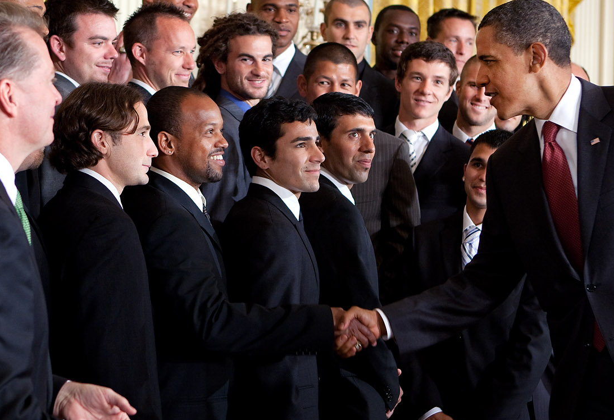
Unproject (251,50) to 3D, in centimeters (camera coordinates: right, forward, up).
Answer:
(-21, 385, 62)

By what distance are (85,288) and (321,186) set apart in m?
1.27

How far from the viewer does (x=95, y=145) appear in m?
2.49

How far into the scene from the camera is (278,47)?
4.94 meters

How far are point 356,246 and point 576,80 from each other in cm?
84

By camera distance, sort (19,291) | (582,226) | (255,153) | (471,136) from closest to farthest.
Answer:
(19,291) → (582,226) → (255,153) → (471,136)

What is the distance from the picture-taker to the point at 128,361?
7.41ft

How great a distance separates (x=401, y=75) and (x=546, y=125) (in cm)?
182

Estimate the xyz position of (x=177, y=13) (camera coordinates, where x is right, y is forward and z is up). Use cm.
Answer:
(-47, 360, 72)

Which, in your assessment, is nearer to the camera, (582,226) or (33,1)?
(582,226)

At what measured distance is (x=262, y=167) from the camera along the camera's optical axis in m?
3.09

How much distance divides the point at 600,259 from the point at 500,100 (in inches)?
20.1

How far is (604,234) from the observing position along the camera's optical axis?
2551 mm

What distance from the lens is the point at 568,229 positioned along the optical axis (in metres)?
2.68

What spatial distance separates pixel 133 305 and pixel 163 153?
68 cm

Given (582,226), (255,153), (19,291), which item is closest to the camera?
(19,291)

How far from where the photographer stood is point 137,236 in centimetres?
237

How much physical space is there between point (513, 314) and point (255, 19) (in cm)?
151

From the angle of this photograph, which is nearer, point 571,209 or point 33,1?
point 571,209

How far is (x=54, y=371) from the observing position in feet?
7.82

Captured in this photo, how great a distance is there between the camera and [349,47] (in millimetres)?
5406

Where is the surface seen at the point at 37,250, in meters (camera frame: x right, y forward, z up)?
(-0.60, 2.21, -0.09)

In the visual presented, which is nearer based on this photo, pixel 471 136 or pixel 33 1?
pixel 33 1
